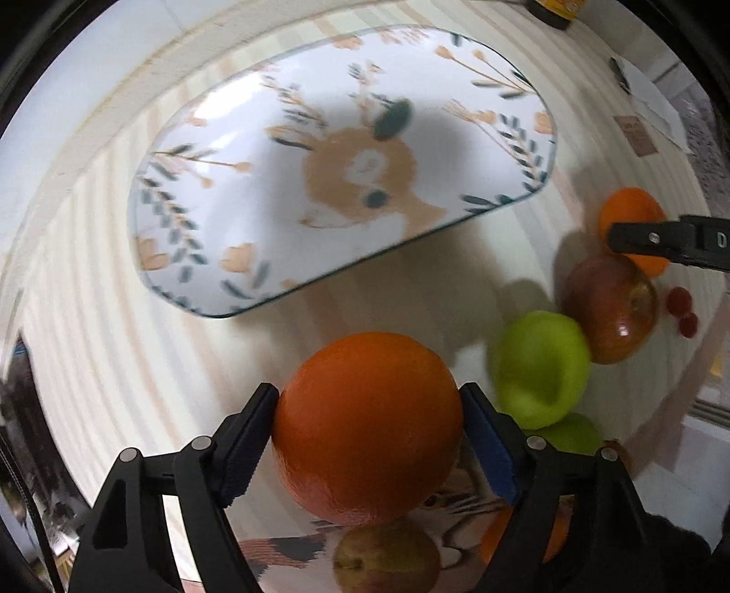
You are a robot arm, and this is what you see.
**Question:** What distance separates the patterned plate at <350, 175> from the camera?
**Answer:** approximately 5.9in

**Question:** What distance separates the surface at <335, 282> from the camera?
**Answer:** approximately 6.2in

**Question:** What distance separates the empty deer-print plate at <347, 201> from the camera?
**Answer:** approximately 5.9in

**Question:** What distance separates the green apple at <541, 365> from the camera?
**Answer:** approximately 4.6in

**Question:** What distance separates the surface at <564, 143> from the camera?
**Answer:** approximately 5.8in

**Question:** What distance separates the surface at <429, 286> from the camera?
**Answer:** approximately 6.1in

